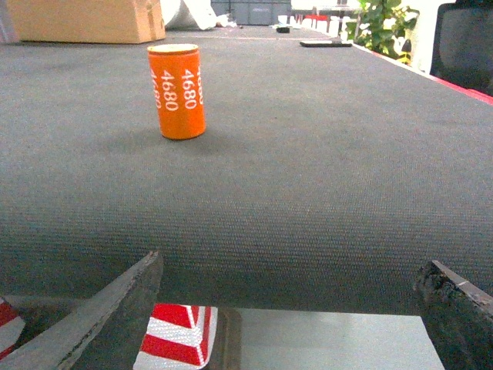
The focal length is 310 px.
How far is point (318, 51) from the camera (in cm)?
96.8
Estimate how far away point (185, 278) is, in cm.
20.5
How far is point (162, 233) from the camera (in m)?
0.198
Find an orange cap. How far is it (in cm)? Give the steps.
Position in the image: (176, 91)
Opposite edges: (155, 94), (202, 89)
Size in the image = √((202 - 155)² + (94 - 89)²) = 47 px
Physical size ≈ 4.4 cm
Depth = focal length · physical size / size in the image = 310 · 4.4 / 47 = 29.0 cm
